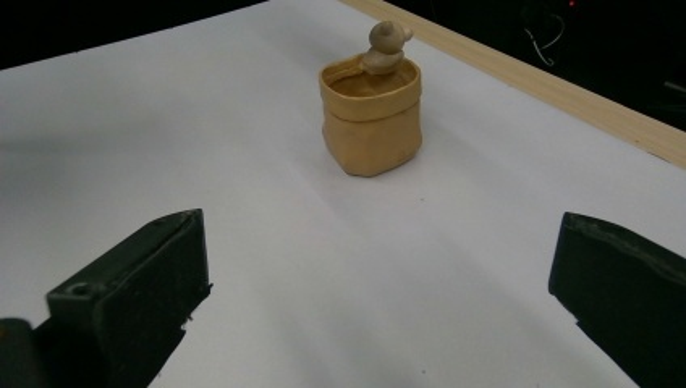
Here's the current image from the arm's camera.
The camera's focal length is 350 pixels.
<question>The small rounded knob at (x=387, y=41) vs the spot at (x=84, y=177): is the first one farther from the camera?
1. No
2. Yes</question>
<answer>1</answer>
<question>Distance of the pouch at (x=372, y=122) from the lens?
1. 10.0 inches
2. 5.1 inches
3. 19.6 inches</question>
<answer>1</answer>
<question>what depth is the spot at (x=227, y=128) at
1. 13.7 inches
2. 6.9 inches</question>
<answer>1</answer>
